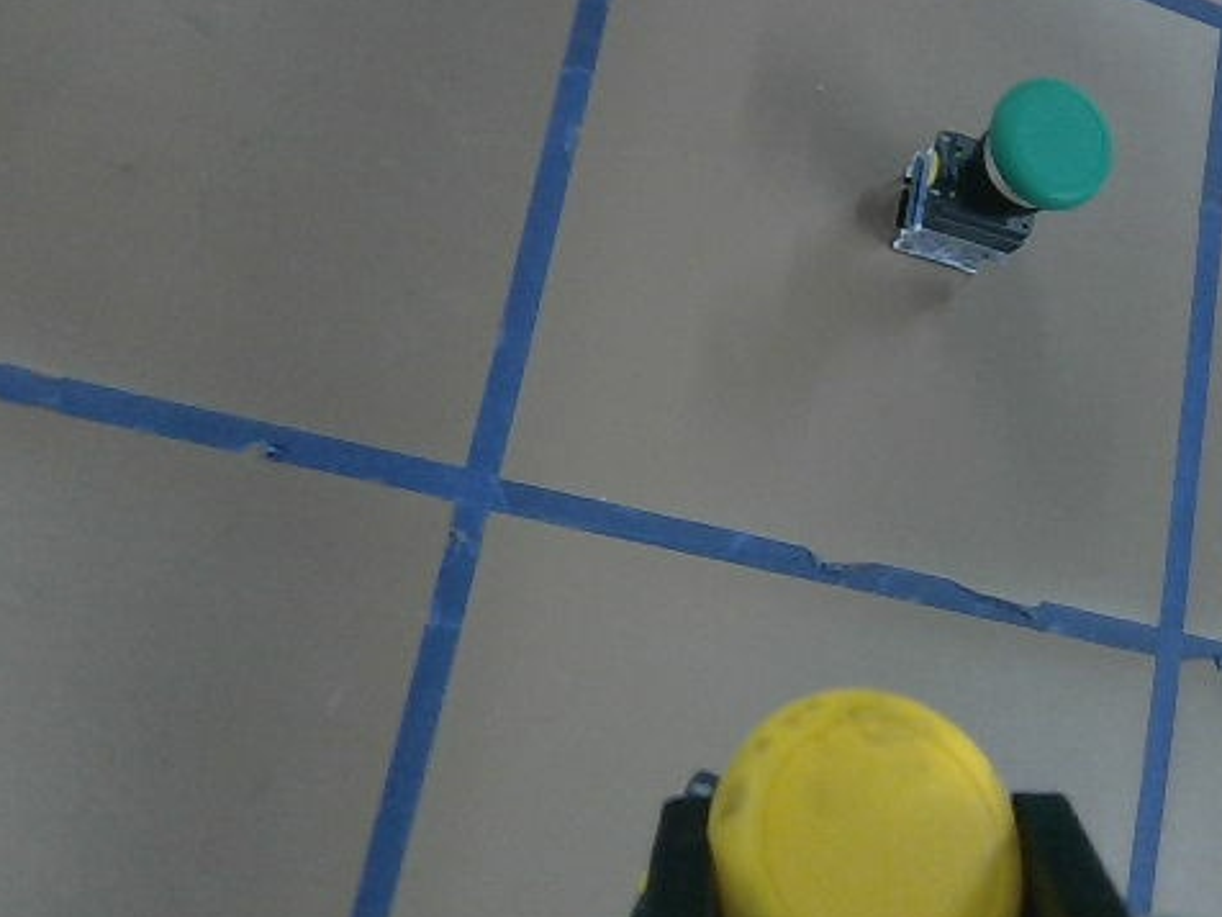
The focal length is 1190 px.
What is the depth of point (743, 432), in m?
0.378
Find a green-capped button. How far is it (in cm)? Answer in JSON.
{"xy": [1046, 137], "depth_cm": 33.7}
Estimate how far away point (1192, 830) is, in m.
0.404
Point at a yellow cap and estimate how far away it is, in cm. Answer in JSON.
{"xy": [863, 823], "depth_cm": 14.1}
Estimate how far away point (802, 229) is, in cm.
39.3
